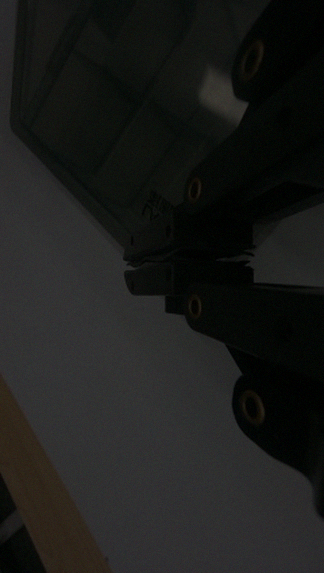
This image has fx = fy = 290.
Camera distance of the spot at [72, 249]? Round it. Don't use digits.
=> Twenty-five centimetres
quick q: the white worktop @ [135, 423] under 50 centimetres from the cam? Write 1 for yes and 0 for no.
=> 1
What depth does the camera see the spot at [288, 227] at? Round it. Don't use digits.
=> Seventeen centimetres
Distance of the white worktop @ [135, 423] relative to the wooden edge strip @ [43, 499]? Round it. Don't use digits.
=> Fifteen centimetres
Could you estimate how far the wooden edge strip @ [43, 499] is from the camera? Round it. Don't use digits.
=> Twenty-seven centimetres
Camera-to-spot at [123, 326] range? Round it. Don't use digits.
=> Twenty-two centimetres
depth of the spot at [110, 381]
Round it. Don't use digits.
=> Twenty-two centimetres
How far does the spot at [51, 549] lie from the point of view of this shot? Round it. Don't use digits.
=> Twenty-seven centimetres
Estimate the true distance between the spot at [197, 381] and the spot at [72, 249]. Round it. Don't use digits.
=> Fifteen centimetres
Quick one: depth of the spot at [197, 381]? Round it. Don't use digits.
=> Nineteen centimetres
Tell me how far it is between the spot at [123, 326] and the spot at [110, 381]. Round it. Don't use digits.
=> Four centimetres
